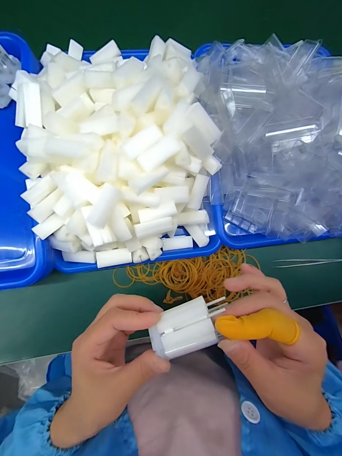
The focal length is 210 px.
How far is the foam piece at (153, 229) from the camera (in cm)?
25.0
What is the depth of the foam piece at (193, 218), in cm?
30.9
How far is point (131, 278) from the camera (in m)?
0.31
